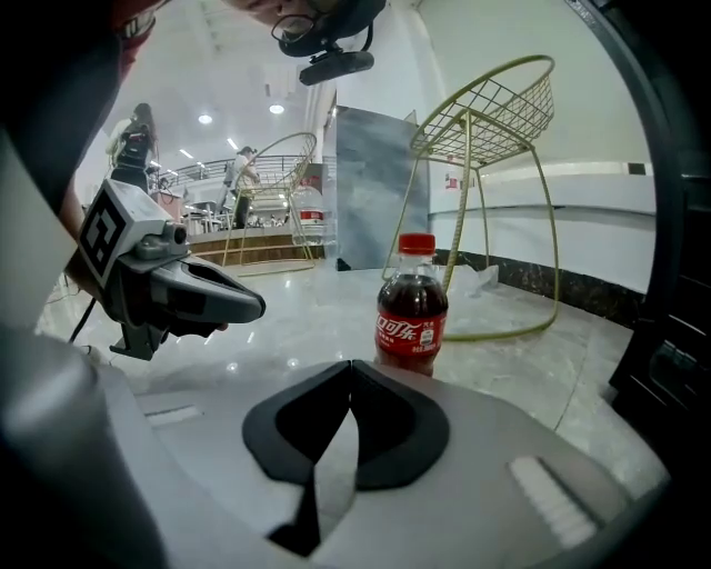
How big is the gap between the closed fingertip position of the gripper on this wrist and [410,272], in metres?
0.080

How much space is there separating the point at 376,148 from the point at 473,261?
2.216 ft

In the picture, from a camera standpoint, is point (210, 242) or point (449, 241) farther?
point (210, 242)

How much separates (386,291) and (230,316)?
0.453 ft

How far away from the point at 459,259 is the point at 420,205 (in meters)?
0.341

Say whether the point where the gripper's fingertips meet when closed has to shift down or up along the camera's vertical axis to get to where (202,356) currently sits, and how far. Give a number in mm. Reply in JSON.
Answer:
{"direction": "down", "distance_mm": 62}

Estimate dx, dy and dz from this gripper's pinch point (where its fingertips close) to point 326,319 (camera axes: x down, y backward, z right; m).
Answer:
(0.025, -0.213, -0.044)

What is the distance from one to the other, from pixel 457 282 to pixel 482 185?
471 millimetres

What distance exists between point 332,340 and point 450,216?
80.6 centimetres

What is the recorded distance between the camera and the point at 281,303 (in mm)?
393

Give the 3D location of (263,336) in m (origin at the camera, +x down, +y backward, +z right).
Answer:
(0.096, -0.257, -0.149)

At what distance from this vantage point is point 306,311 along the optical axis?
35.4 cm

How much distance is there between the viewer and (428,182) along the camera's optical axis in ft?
2.554

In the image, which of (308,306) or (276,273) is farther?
(276,273)

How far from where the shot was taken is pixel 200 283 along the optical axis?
112 millimetres

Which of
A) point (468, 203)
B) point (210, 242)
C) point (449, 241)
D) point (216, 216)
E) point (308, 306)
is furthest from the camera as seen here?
point (216, 216)

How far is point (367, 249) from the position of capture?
77.0 centimetres

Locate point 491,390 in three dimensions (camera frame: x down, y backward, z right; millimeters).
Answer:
(124, -135, 156)

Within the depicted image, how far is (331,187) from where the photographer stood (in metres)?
0.767

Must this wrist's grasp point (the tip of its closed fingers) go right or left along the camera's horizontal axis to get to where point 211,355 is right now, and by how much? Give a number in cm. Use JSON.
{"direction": "left", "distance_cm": 20.3}

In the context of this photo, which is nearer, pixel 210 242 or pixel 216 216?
pixel 210 242

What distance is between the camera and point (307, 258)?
3.869 ft

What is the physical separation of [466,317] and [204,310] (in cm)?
41.2

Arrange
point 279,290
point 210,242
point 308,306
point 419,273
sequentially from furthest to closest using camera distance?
point 210,242 → point 279,290 → point 308,306 → point 419,273

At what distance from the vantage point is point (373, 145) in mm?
653

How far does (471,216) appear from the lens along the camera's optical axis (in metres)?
0.614

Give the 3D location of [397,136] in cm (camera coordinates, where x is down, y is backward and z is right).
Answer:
(-70.9, -66.6, 22.3)
